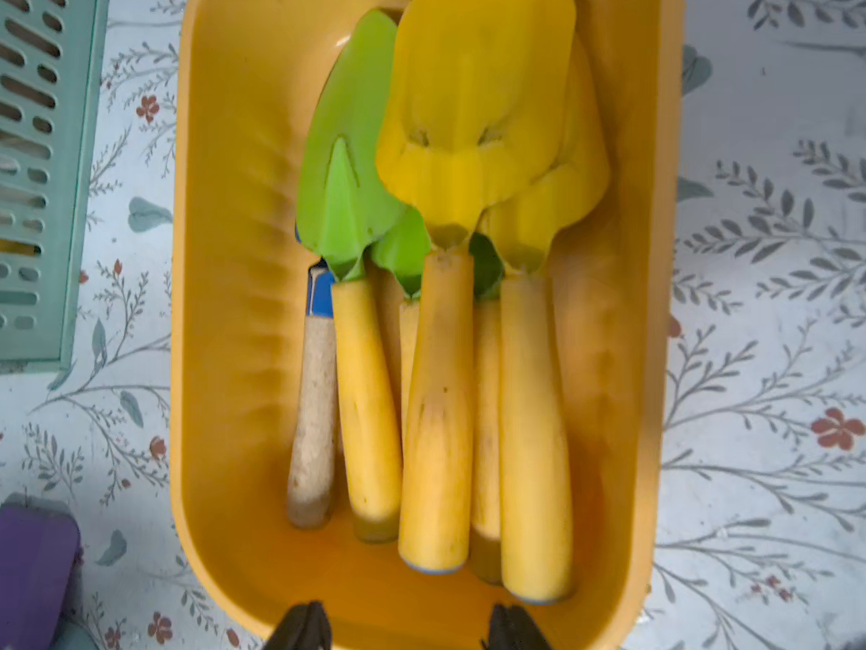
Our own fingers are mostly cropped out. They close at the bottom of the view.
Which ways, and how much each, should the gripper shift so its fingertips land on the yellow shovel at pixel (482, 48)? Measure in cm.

2.3cm to the right, 10.2cm up, 12.8cm forward

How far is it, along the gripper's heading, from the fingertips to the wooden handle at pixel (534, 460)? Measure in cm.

about 6.4cm

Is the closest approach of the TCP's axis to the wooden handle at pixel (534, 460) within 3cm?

no

